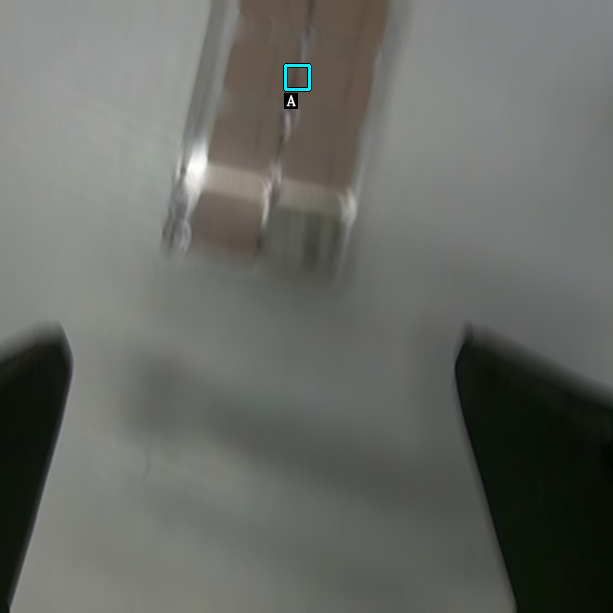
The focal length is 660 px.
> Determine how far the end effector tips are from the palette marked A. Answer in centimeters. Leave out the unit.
7.8
